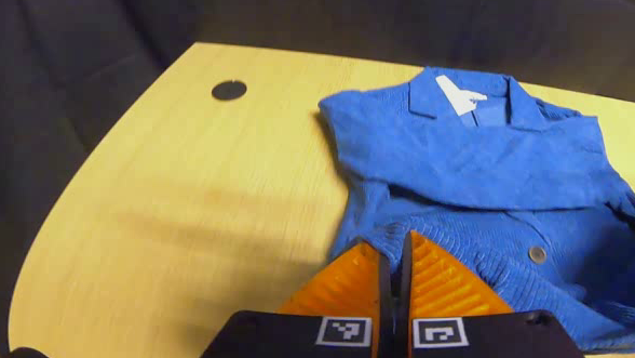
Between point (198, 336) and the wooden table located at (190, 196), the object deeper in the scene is the wooden table located at (190, 196).
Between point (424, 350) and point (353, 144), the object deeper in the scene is point (353, 144).
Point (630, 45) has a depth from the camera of 38.2cm.
